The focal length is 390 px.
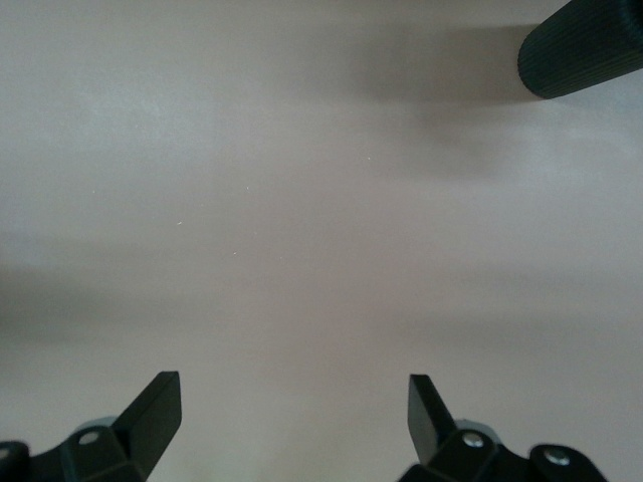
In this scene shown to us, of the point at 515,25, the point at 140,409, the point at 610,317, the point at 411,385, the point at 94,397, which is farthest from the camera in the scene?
the point at 94,397

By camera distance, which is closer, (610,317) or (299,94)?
(299,94)

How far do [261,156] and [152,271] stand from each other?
23.6 cm

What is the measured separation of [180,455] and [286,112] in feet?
1.837

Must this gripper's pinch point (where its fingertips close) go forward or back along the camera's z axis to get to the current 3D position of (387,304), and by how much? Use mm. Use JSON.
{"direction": "forward", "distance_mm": 404}

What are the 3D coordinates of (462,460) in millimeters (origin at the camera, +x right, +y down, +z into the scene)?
(35, 55, 97)

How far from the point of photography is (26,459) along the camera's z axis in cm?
10.2

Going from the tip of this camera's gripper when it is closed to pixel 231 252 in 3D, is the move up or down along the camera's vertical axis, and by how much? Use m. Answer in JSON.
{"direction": "up", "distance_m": 0.045}

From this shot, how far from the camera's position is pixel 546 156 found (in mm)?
524

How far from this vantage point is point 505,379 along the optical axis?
0.580m

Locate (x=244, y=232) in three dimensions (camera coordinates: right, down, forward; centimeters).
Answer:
(-11.4, -1.4, 55.7)

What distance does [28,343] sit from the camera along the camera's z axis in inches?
23.57

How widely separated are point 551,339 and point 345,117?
439 millimetres

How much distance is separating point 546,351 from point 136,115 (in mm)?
679

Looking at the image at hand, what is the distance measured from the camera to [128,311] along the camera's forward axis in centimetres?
58.4

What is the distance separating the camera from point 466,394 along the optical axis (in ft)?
1.923

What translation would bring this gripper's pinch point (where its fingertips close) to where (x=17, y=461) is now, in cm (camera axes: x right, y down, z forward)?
(-6.5, -0.5, -6.8)

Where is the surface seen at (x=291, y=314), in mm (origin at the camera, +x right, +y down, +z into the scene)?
(-48, 107, 575)

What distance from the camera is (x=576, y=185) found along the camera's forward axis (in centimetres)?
52.9

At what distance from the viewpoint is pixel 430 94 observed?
1.692 feet

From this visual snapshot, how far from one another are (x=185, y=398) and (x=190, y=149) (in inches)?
15.01

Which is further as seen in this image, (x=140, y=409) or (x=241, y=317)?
(x=241, y=317)

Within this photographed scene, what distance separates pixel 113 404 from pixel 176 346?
14.8 cm

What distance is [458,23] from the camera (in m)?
0.500

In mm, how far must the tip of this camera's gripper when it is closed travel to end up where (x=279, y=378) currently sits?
458

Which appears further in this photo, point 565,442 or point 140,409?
point 565,442

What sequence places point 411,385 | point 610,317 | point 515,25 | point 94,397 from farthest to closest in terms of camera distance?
point 94,397 → point 610,317 → point 515,25 → point 411,385
